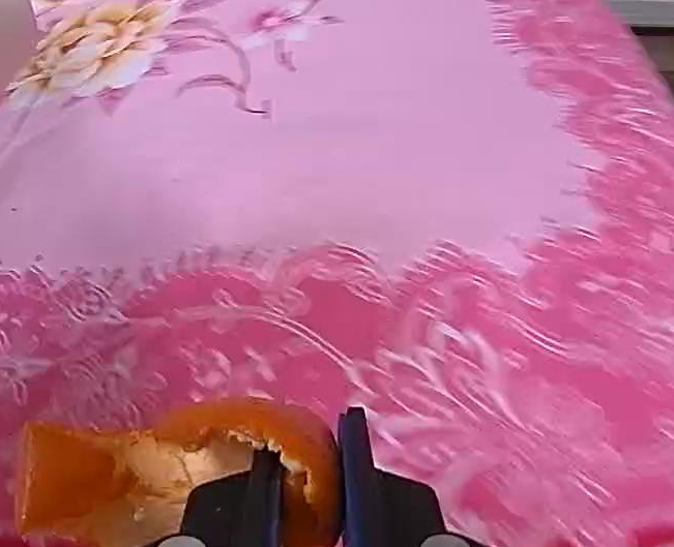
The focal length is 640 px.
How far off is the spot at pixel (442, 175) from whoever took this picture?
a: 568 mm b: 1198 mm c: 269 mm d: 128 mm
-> c
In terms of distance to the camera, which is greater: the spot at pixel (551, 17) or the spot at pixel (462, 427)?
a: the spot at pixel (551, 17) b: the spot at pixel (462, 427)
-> a
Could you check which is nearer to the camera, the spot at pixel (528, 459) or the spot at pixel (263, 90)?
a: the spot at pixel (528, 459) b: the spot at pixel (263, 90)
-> a
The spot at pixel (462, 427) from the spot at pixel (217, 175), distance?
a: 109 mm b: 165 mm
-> b
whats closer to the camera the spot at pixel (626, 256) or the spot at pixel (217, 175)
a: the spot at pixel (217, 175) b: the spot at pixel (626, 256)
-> b
